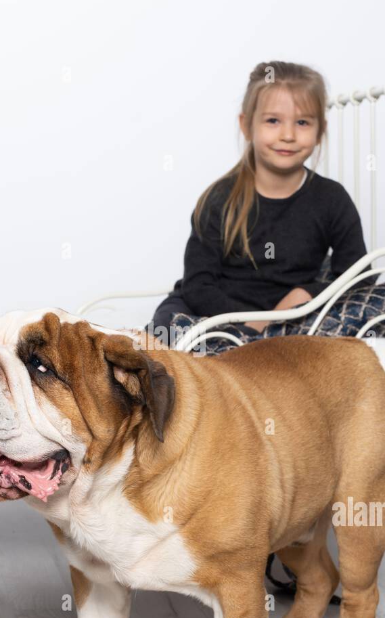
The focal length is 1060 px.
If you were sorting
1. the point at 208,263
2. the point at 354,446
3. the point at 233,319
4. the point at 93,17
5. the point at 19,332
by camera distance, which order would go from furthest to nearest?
the point at 93,17 → the point at 208,263 → the point at 233,319 → the point at 354,446 → the point at 19,332

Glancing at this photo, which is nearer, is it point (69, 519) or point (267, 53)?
point (69, 519)

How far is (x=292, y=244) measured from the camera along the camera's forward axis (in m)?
3.38

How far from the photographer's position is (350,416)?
2.31 m

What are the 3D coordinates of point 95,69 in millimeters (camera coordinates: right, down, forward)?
(-498, -1220, 5481)

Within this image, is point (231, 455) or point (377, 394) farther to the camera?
point (377, 394)

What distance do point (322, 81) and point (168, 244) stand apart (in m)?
2.20

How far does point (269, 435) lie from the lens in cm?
210

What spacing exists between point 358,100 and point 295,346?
2.13 meters

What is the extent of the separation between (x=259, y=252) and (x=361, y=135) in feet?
6.33

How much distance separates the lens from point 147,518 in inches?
75.5

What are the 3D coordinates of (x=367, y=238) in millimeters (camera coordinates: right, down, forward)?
(817, -327, 4992)

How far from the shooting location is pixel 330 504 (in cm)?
236

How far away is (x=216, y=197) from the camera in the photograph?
3483 mm

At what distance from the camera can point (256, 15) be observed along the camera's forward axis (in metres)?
5.48

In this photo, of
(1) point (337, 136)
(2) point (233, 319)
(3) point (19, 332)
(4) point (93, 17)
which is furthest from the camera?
(4) point (93, 17)

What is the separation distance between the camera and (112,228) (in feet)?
18.1

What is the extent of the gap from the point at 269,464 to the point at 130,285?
11.6 ft

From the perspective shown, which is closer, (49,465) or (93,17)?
(49,465)

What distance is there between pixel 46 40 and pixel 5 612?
3.45 meters

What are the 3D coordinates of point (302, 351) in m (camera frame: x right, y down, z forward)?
(0.24, 0.09, 2.33)

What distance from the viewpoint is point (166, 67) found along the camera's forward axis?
5502 millimetres

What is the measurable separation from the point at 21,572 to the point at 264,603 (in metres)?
1.31
